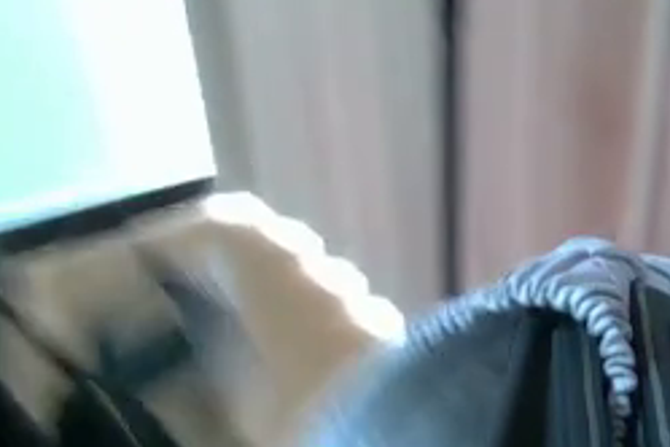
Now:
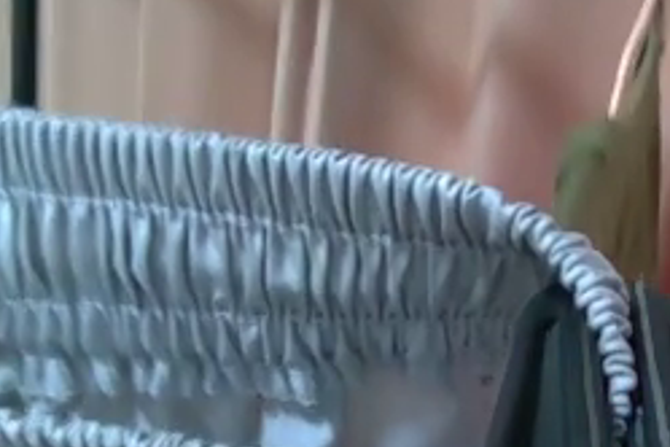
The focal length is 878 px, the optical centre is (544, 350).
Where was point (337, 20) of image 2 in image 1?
out of view
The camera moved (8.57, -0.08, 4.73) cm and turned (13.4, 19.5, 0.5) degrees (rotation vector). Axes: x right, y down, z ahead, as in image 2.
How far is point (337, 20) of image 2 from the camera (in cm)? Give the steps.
Same point in image 1: out of view, so can't triangulate
Depth by eye ≈ 61.0 cm
